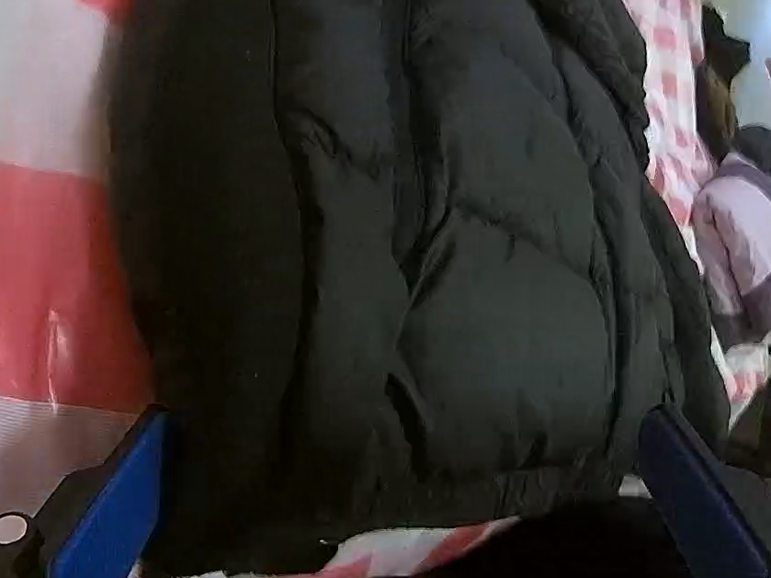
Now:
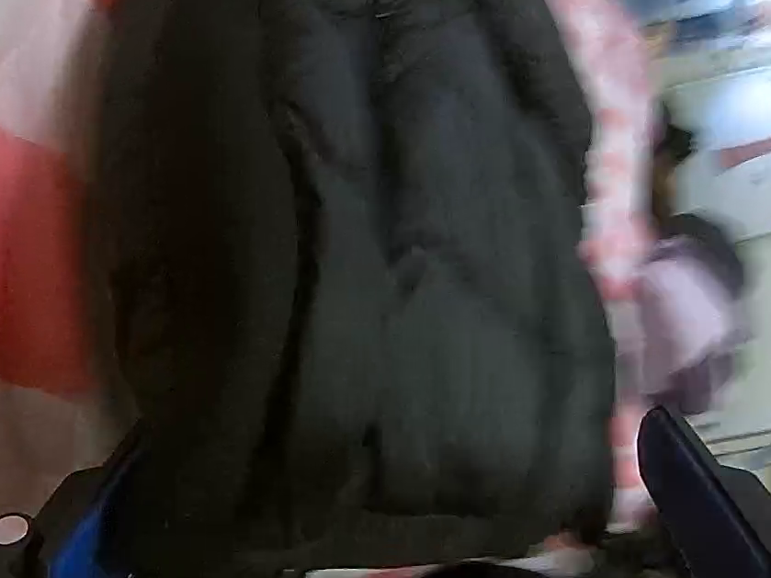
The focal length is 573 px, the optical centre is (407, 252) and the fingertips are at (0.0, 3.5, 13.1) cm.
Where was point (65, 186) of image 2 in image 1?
[101, 213]
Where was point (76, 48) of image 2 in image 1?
[98, 70]
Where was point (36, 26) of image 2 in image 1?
[53, 56]
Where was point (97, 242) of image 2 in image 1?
[127, 270]
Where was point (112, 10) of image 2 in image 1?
[128, 24]
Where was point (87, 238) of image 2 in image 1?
[122, 264]
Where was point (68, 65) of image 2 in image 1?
[92, 90]
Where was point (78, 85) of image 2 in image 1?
[103, 109]
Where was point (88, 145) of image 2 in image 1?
[115, 172]
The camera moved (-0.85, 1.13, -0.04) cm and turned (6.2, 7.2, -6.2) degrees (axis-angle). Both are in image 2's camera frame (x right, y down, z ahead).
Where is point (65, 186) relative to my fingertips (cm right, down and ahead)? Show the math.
Match in image 1: (101, 213)
Lens distortion: too large to triangulate
Depth by eye ≈ 14.2 cm
Right of the camera ≈ -9.8 cm
Down from the camera ≈ -1.9 cm
From the fingertips = (right, down, depth) - fingertips = (-9.8, -1.9, 14.2) - (0.0, 3.5, 13.1) = (-9.8, -5.4, 1.1) cm
Between the fingers? no
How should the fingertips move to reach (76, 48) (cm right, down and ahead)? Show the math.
Match in image 1: (98, 70)
Lens distortion: too large to triangulate
Depth by eye ≈ 15.0 cm
Right of the camera ≈ -10.4 cm
Down from the camera ≈ -6.4 cm
From the fingertips = (right, down, depth) - fingertips = (-10.4, -6.4, 15.0) - (0.0, 3.5, 13.1) = (-10.4, -9.9, 1.9) cm
Between the fingers? no
